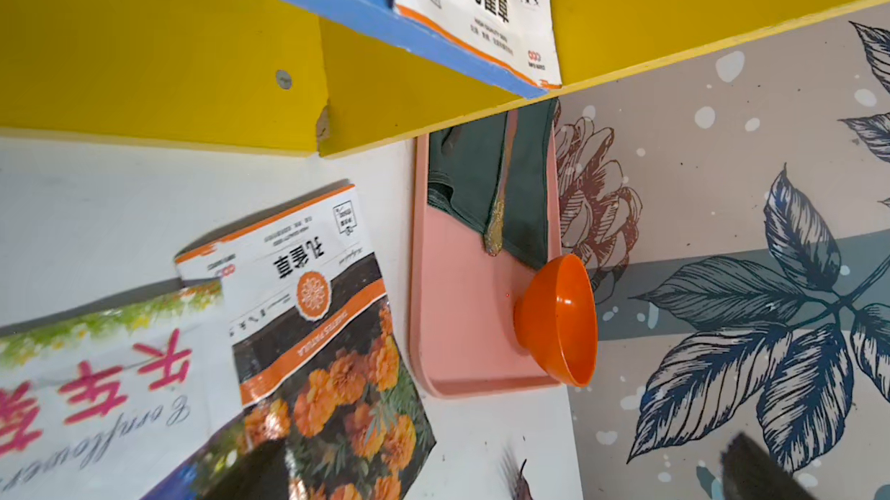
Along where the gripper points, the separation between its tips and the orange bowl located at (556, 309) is 25.9 cm.
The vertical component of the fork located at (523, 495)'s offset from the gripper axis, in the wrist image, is 33.1 cm down.
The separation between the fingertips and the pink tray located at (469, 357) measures 29.7 cm.
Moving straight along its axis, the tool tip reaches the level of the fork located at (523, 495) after 19.9 cm.
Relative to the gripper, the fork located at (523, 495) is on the right.
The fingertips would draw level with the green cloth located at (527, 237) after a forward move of 36.6 cm.
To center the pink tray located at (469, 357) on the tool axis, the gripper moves 2.9 cm left and 19.9 cm down.
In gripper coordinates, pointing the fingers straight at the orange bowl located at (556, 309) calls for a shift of 4.2 cm right and 18.9 cm down.
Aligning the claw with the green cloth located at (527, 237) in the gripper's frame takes 2.1 cm right and 19.0 cm down.
